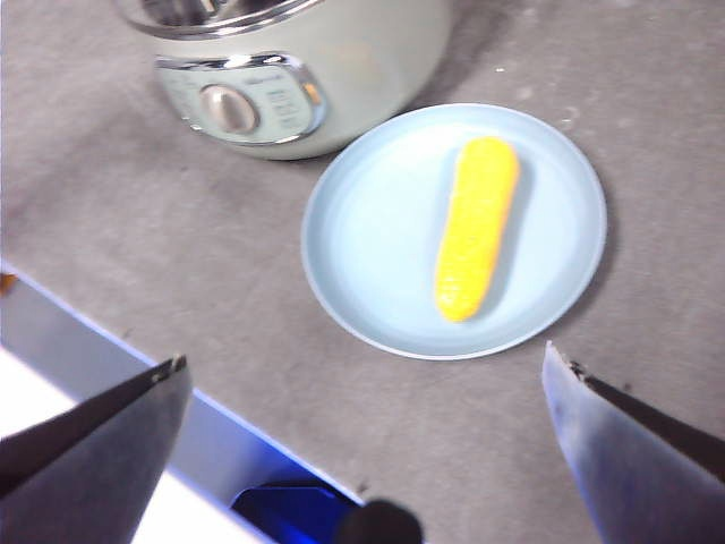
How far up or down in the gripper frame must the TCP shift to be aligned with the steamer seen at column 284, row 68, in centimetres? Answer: In gripper coordinates, the vertical correction needed to align with the steamer seen at column 284, row 68 is 7.4cm up.
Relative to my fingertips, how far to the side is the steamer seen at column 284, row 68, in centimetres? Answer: 5.4cm left to line up with the steamer seen at column 284, row 68.
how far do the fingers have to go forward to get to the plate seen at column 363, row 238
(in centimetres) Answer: 24.2cm.
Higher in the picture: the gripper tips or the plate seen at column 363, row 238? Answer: In the picture, the plate seen at column 363, row 238 appears higher than the gripper tips.
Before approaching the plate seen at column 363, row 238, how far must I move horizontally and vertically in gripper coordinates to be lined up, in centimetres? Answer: The alignment correction needed for the plate seen at column 363, row 238 in the gripper's own frame is 0.6cm left and 4.1cm down.
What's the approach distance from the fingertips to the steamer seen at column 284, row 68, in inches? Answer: 9.2in or so.
